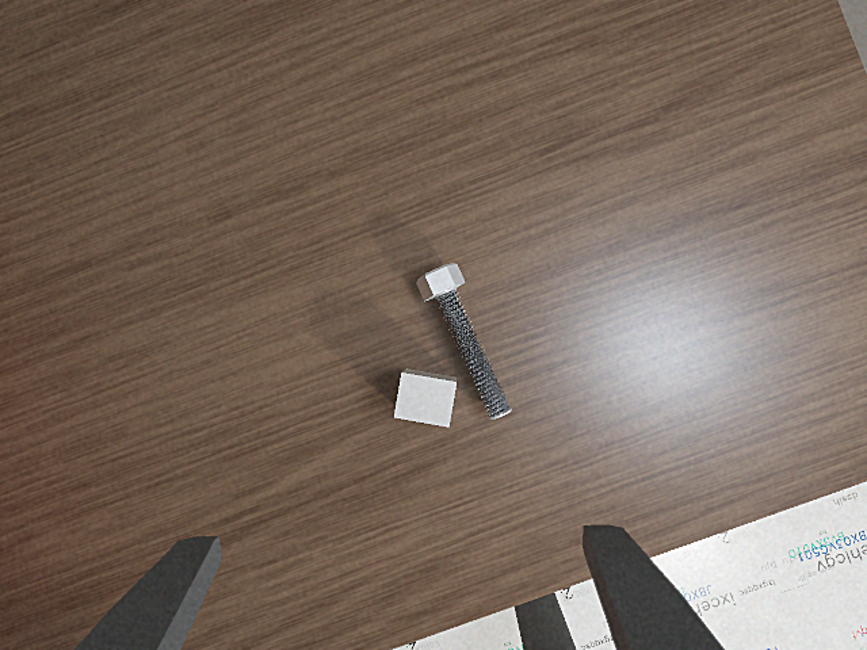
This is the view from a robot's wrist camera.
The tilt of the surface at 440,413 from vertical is 90 degrees.
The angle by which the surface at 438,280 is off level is 0 degrees.
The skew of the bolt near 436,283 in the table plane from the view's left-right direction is 66 degrees.
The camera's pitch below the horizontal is 88 degrees.
